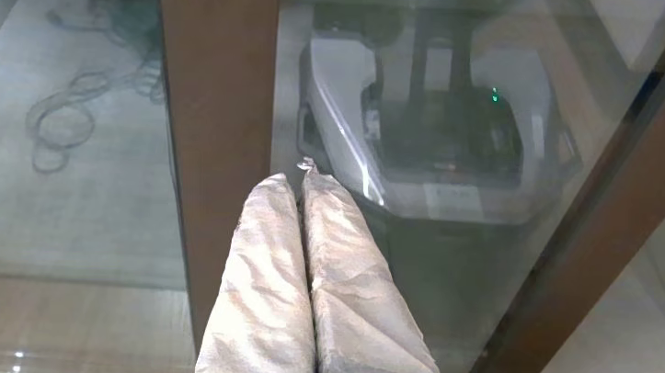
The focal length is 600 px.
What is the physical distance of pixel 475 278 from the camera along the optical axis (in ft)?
2.638

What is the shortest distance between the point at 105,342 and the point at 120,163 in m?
0.416

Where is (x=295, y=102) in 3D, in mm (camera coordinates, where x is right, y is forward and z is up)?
(-33, 513, 71)

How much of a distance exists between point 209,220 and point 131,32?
0.633ft

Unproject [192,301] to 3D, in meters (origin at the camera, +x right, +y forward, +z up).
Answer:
(-0.172, 0.709, -0.141)

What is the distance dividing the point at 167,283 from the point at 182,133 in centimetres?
35.6

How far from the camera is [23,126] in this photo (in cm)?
58.5

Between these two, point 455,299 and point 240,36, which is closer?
point 240,36

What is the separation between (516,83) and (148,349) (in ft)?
2.238

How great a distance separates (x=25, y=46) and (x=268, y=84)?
0.242m

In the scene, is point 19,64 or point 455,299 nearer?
point 19,64

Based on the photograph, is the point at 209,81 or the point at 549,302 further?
the point at 549,302

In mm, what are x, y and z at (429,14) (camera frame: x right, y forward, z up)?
(74, 504, 137)

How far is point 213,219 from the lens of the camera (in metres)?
0.584

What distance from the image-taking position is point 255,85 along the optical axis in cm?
46.4

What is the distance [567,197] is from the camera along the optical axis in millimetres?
680

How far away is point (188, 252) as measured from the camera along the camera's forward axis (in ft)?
2.069

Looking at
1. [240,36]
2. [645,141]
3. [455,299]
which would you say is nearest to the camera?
[240,36]

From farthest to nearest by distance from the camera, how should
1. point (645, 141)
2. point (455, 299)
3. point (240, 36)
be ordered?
point (455, 299)
point (645, 141)
point (240, 36)

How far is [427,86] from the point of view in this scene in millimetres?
558

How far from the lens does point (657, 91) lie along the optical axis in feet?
1.851

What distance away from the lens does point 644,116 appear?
1.910 feet

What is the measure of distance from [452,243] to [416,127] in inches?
8.33
